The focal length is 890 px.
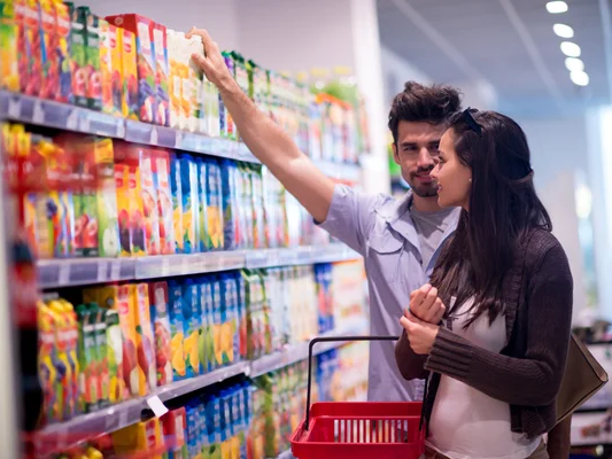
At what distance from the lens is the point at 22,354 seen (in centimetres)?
205

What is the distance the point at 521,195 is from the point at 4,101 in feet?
4.31

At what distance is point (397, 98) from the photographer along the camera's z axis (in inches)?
126

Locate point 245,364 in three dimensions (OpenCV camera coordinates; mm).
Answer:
(-225, 499, 3302)

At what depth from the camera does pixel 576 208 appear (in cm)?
1079

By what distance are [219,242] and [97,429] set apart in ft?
3.31

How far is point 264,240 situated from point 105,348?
1215mm

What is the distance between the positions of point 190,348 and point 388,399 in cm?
75

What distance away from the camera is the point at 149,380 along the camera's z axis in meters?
2.68

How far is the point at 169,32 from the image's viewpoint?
9.56 feet

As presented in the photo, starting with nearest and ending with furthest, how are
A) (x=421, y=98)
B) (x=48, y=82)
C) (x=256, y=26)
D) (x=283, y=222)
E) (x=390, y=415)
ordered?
(x=48, y=82)
(x=390, y=415)
(x=421, y=98)
(x=283, y=222)
(x=256, y=26)

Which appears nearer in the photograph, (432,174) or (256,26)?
(432,174)

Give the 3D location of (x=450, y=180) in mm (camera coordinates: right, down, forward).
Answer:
(393, -132, 2422)

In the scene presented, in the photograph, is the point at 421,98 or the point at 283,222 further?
the point at 283,222

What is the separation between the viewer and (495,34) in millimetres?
9114

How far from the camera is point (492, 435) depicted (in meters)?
2.30

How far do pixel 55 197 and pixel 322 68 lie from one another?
3.36 m

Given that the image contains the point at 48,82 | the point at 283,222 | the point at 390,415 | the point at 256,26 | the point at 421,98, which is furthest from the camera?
the point at 256,26

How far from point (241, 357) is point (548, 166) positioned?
14.4 meters

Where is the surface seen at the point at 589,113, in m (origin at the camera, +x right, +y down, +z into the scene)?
(5.26, -2.16, 16.53)

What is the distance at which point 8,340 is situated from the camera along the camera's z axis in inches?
70.6

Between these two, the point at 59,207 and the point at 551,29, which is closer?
the point at 59,207

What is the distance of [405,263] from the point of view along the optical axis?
3.14m
